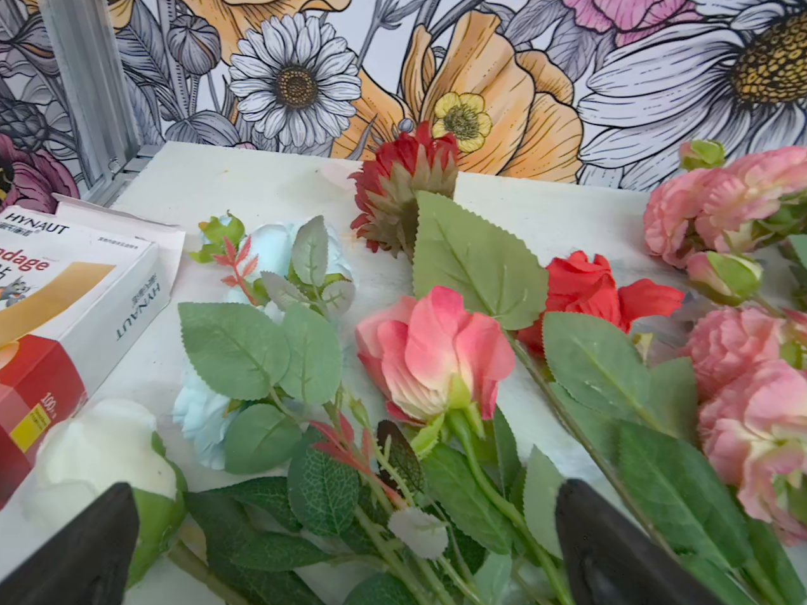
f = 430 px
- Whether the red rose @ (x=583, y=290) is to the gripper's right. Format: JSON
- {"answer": true}
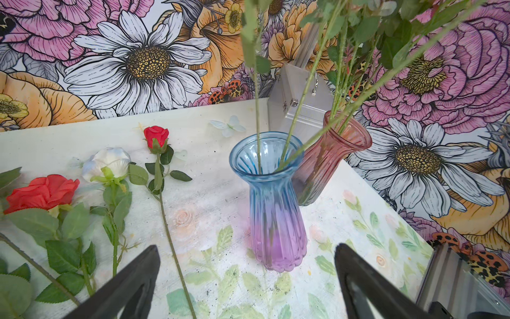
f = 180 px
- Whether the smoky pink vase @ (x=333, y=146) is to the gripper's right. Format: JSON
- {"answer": true}
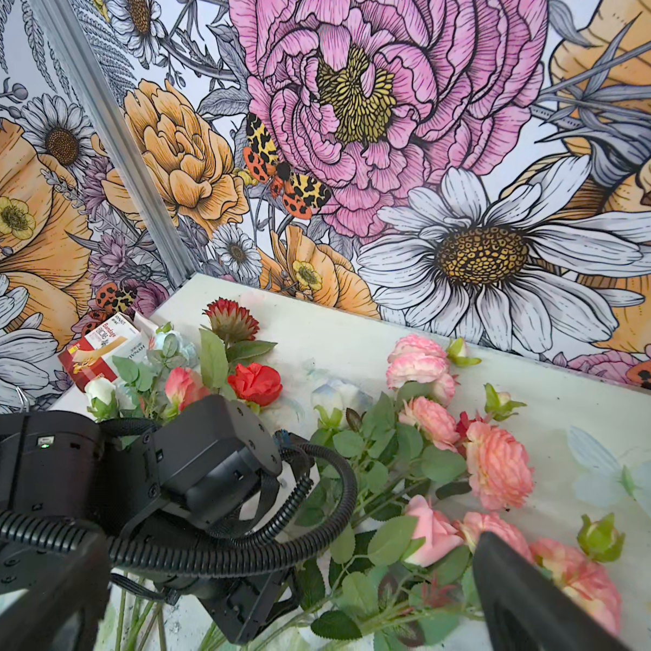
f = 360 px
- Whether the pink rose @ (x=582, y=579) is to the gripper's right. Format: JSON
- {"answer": true}
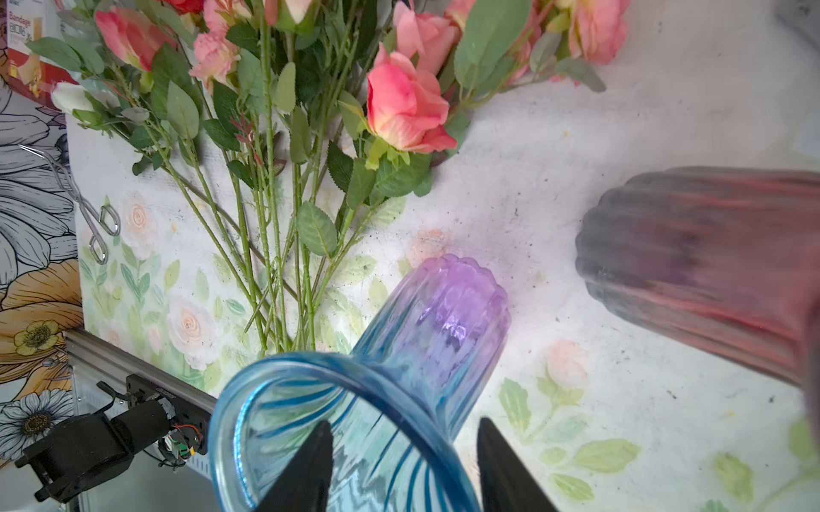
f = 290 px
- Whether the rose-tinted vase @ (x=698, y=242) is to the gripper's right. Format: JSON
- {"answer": true}
